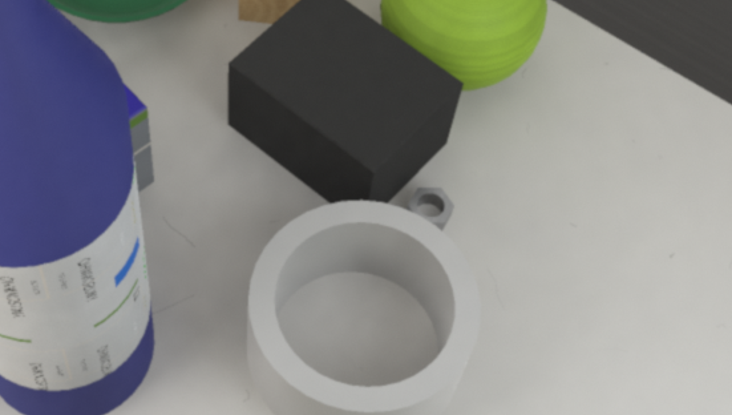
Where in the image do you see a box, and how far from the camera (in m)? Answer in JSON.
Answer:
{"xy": [340, 100], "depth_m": 0.578}

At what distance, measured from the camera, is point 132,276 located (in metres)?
0.474

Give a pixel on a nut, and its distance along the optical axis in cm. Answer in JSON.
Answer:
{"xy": [435, 200], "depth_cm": 61.3}

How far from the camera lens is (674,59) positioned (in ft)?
3.452

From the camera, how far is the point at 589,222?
24.43 inches

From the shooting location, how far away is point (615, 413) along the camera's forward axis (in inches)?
22.57

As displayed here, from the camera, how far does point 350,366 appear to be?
22.50 inches

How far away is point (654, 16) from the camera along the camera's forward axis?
3.382ft
